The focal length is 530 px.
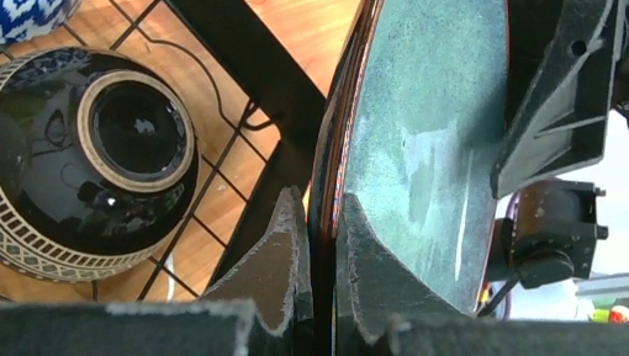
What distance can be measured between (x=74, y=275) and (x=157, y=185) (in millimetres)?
55

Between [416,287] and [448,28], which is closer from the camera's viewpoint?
[416,287]

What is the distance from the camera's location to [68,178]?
0.208m

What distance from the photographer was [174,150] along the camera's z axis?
0.771ft

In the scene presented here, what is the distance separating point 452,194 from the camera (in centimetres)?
22.9

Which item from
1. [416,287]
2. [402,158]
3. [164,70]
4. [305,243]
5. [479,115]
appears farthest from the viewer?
[164,70]

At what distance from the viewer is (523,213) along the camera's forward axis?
0.498 meters

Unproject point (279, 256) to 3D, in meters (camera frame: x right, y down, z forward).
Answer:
(-0.006, 0.014, 0.097)

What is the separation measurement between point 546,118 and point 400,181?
0.107m

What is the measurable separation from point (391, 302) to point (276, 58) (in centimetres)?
28.3

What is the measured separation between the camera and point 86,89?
0.213 m

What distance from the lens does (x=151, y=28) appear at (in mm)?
323

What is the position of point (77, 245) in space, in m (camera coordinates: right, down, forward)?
(-0.096, 0.027, 0.220)

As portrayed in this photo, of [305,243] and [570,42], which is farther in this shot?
[570,42]

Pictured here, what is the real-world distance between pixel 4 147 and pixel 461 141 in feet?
0.600

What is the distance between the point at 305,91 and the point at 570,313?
50.9 cm

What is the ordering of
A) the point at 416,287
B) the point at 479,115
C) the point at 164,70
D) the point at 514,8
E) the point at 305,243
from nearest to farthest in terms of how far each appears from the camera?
the point at 416,287
the point at 305,243
the point at 479,115
the point at 514,8
the point at 164,70

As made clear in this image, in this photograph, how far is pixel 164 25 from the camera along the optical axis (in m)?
0.330

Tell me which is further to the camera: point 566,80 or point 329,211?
point 566,80

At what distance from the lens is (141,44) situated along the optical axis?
316mm

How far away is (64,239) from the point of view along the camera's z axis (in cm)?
21.7

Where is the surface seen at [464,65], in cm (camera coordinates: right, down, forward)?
(6.1, -4.6, 21.1)

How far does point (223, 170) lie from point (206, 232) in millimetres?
43
